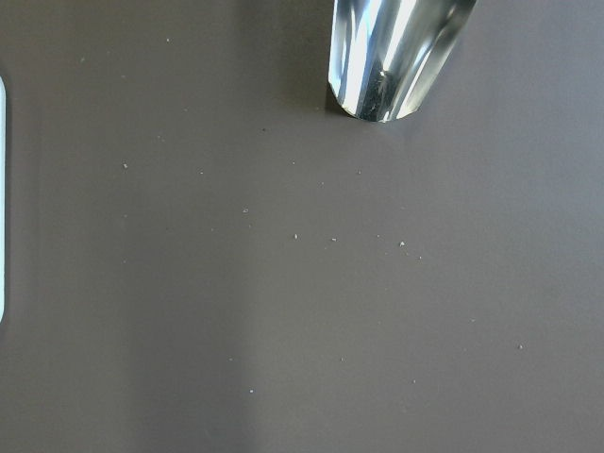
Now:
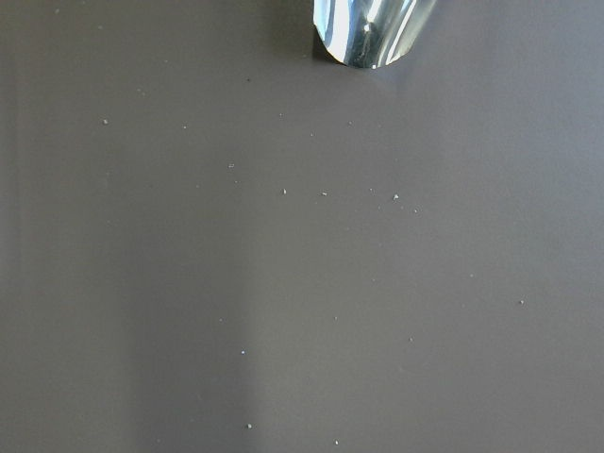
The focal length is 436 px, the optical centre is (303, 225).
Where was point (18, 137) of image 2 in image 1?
[40, 178]
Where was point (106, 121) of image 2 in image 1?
[126, 165]
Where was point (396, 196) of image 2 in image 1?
[402, 243]
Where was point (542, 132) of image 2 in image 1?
[541, 185]
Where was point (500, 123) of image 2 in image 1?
[502, 176]
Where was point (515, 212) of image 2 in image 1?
[515, 261]
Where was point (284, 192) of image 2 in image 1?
[295, 236]
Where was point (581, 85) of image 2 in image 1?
[579, 142]
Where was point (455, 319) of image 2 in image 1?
[457, 362]
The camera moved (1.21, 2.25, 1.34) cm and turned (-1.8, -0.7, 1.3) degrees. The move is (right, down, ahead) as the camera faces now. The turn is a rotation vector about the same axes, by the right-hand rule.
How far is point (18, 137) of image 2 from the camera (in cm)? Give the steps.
Match in image 1: (40, 178)
Lens distortion: small
Corrected for the turn = (40, 178) rotated by (1.8, 0.7, -1.3) degrees = (45, 170)
Disparity in y = 170 - 137 = 33 px
Pixels from centre = 170 - 225 = -55 px
Depth = (focal length * move down - pixels from centre * move ahead) / disparity = (436 * 2.25 - (-55) * 1.34) / 33 = (981 - (-73.7)) / 33 = 1054.7 / 33 = 32.0 cm
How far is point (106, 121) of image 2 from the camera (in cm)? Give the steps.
Match in image 1: (126, 165)
Lens distortion: small
Corrected for the turn = (126, 165) rotated by (1.8, 0.7, -1.3) degrees = (130, 155)
Disparity in y = 155 - 121 = 34 px
Pixels from centre = 155 - 225 = -70 px
Depth = (focal length * move down - pixels from centre * move ahead) / disparity = (436 * 2.25 - (-70) * 1.34) / 34 = (981 - (-93.8)) / 34 = 1074.8 / 34 = 31.6 cm
